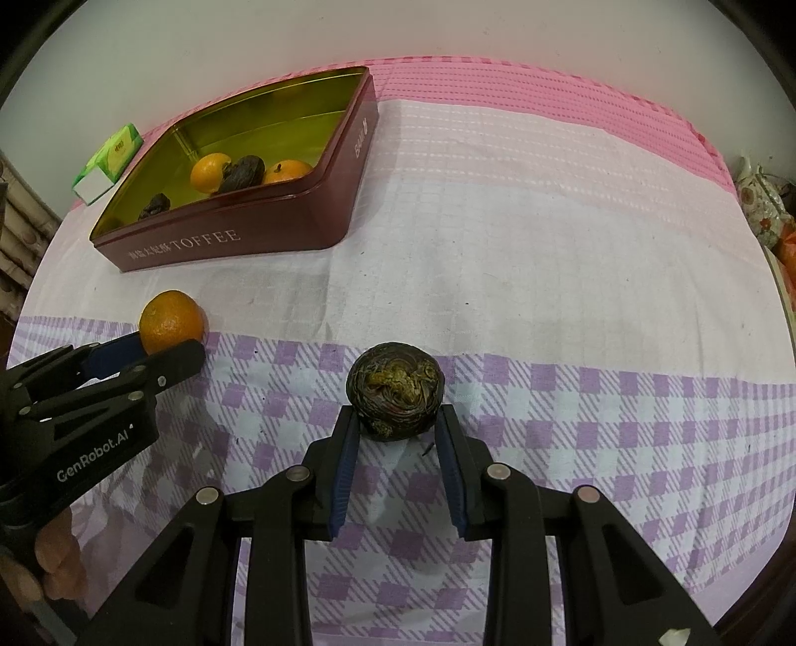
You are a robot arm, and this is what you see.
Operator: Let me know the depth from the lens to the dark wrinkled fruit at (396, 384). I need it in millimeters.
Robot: 111
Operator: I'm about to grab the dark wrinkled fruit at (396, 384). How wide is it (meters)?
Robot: 0.036
